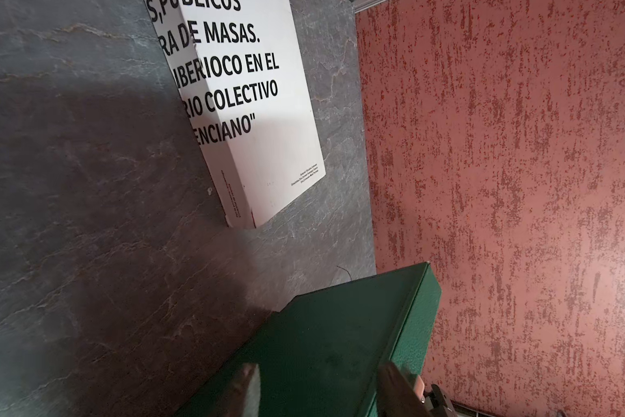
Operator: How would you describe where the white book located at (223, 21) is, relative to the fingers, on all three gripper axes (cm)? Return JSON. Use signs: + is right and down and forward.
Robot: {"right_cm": -8.4, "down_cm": -12.6, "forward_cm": 23.3}
